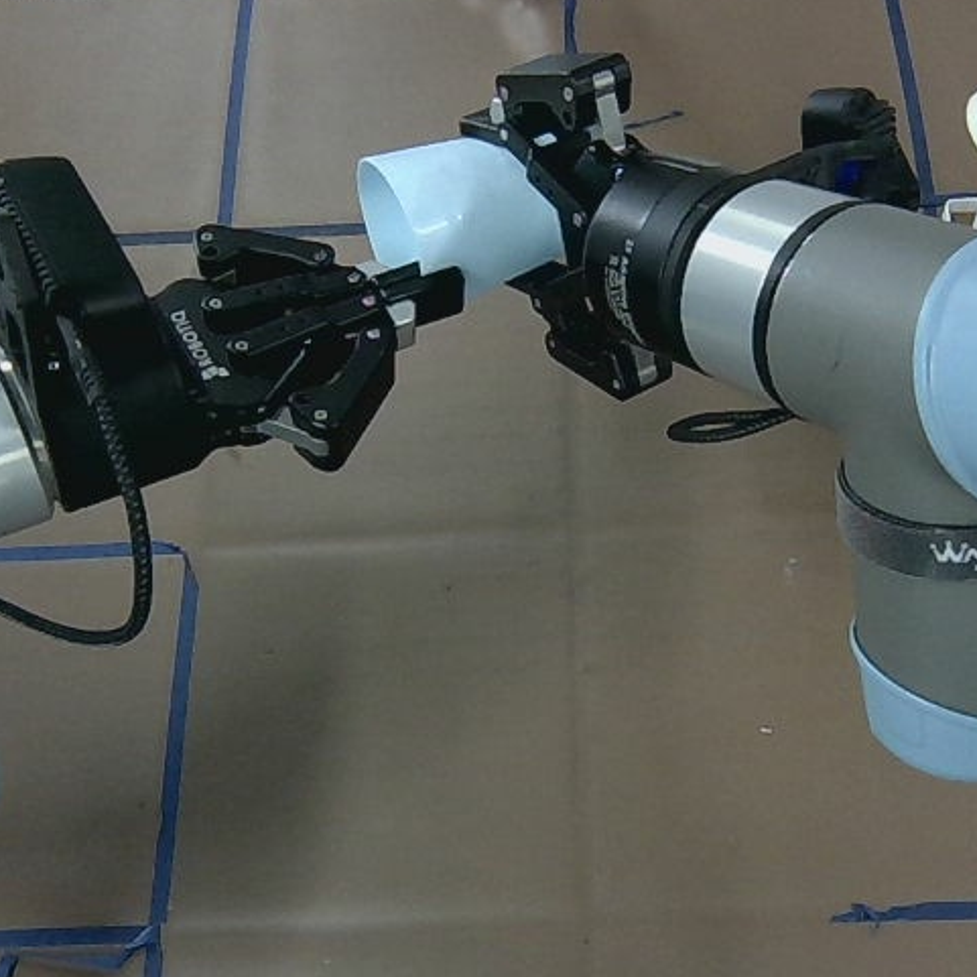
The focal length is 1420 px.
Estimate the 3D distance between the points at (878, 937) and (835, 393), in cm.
42.9
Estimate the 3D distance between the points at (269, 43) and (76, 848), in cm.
60.6
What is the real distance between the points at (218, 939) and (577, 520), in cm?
32.6
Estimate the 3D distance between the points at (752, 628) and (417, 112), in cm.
45.6
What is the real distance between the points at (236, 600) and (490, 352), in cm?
23.4
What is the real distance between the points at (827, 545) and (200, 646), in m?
0.389
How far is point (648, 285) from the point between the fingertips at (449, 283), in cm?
12.5
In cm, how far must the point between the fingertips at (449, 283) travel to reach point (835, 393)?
21.7
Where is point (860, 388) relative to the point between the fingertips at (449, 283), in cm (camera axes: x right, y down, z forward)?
13.7, 6.5, -16.9
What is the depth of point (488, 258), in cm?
60.9
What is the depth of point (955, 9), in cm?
104.1
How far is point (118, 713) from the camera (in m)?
0.853
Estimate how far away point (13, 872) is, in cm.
81.5
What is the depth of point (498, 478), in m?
0.904
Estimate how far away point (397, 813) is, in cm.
81.7
